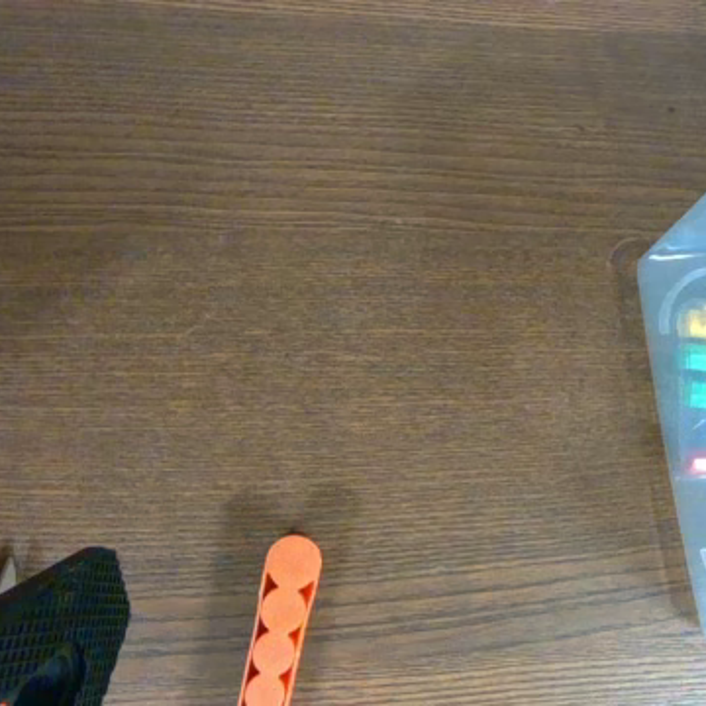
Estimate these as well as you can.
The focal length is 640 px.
1. If the gripper slid straight sideways into the orange strip, which side of the orange strip, as the camera sees it, would not take the hit, left or right?
1. right 2. left
2
2. To approach the orange strip from its side facing toward the gripper, should you come in from the right or left, in the camera's view?
1. left 2. right
2
